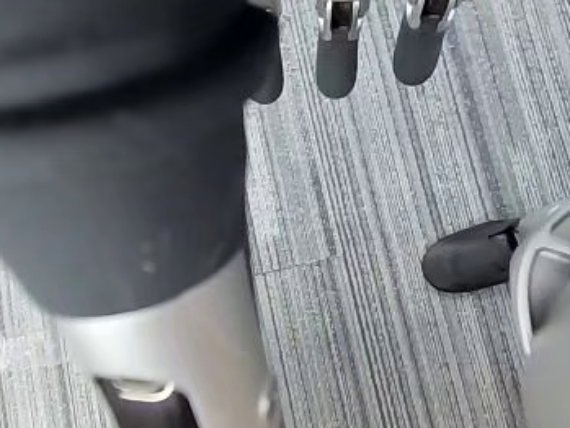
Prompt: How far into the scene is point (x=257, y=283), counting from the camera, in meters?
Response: 0.68

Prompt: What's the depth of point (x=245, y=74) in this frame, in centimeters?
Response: 6

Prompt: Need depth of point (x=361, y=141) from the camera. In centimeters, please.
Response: 63

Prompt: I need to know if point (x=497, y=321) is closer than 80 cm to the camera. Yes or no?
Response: yes

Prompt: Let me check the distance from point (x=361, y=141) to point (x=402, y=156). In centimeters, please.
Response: 6

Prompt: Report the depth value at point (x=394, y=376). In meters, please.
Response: 0.60

